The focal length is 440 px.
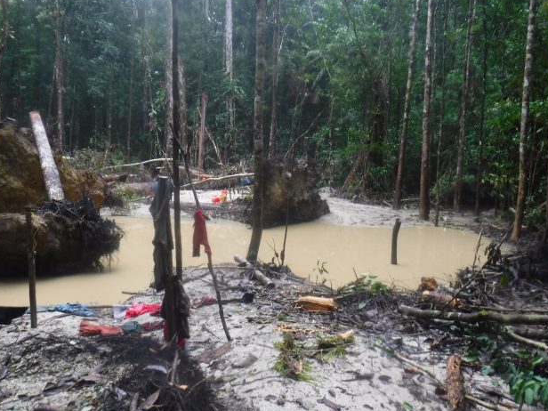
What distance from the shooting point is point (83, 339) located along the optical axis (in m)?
4.07

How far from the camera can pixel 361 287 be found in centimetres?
533

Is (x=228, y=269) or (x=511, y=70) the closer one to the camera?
(x=228, y=269)

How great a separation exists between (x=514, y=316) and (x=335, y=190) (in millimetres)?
14704

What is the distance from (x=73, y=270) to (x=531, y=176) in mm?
10319

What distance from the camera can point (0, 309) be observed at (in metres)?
4.99

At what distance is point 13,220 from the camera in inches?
268

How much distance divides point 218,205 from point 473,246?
7.81 metres

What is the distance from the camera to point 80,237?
24.0ft

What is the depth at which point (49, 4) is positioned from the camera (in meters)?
21.6

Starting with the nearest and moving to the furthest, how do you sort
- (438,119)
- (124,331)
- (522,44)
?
(124,331) → (522,44) → (438,119)

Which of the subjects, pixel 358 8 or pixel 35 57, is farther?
pixel 35 57

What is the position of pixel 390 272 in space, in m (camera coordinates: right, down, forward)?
(2.16, 1.24, 8.07)

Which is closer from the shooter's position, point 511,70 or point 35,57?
point 511,70

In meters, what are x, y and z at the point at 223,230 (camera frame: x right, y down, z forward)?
(-1.34, 0.68, 11.62)

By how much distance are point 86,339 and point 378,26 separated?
16722 mm

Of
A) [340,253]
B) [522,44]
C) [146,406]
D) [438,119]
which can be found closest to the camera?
[146,406]

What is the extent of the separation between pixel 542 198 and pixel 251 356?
33.6 ft

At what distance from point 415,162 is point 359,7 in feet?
22.5

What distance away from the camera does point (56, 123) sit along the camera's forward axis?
66.1 ft

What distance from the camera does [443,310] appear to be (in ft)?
14.6

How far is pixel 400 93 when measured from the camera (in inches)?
712

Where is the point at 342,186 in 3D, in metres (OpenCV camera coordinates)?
(2.87, -0.81, 18.45)
